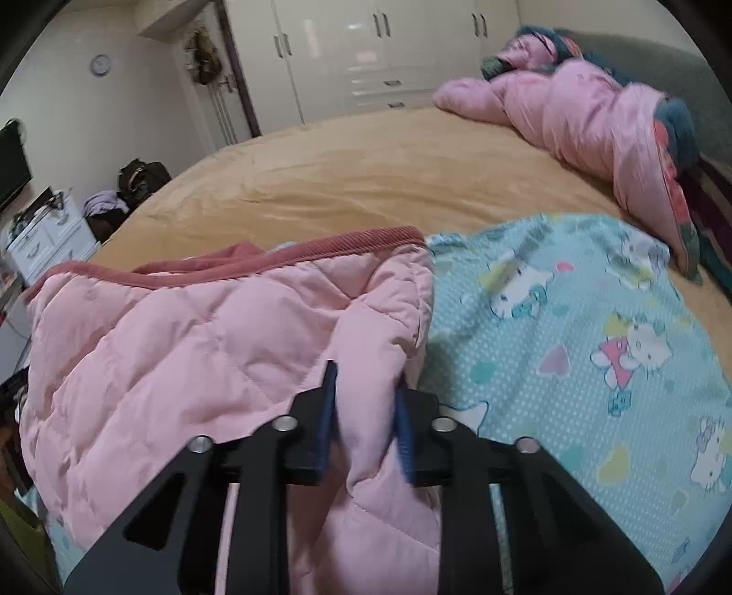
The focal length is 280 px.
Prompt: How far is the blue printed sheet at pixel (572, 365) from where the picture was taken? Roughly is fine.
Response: 0.2 m

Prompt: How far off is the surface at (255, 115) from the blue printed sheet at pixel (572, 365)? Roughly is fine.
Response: 2.7 m

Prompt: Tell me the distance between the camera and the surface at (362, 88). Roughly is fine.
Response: 1.8 m

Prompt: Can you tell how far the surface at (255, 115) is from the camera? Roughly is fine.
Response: 1.9 m

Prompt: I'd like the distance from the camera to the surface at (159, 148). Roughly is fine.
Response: 1.9 m

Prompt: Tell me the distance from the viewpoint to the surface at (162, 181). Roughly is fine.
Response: 1.6 m

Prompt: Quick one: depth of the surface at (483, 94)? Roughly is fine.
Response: 0.8 m

